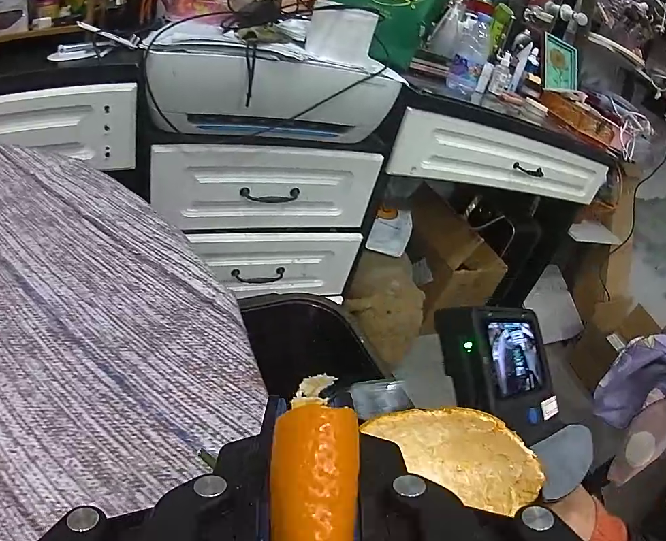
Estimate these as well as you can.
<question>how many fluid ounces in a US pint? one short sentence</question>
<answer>A US pint is 16 US fluid ounces.</answer>
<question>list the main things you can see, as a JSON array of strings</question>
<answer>["white printer", "white drawers with dark handles", "striped grey cloth", "black bin", "orange peel", "cardboard boxes", "black device with a lit screen", "bottles", "cables"]</answer>
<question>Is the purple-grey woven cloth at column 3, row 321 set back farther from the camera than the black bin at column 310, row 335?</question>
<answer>No</answer>
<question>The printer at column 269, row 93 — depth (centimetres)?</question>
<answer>Roughly 58.4 centimeters from the viewpoint.</answer>
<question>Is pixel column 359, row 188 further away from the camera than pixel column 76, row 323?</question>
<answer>Yes</answer>
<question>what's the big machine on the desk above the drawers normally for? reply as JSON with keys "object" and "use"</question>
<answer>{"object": "printer", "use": "printing documents onto paper"}</answer>
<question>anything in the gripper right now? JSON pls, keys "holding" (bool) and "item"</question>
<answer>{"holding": true, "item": "piece of orange peel"}</answer>
